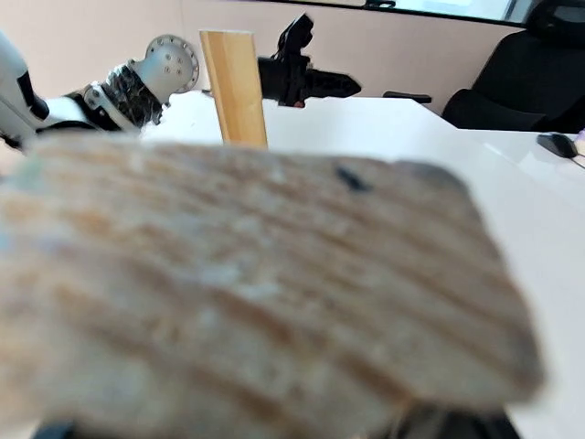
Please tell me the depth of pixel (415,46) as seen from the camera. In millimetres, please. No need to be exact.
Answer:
Roughly 1307 mm.
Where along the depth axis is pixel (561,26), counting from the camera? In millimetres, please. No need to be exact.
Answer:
Roughly 1093 mm.
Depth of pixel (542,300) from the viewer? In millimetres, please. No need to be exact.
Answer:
Roughly 323 mm.
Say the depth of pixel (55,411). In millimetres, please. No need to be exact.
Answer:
Roughly 95 mm.
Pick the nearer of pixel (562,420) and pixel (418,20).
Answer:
Pixel (562,420).
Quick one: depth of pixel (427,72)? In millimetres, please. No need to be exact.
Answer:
Roughly 1385 mm.
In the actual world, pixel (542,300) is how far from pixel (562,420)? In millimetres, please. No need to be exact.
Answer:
Roughly 142 mm.
